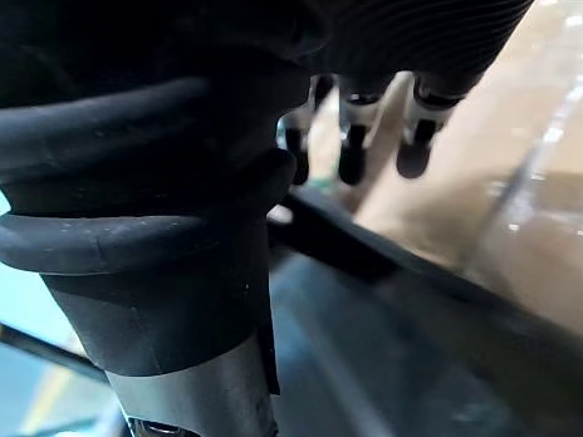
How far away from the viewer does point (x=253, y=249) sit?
7 cm
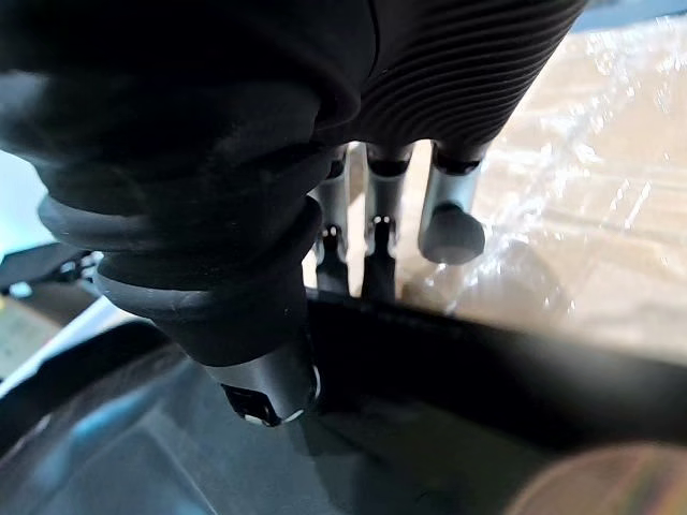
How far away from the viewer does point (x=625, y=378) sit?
10 cm
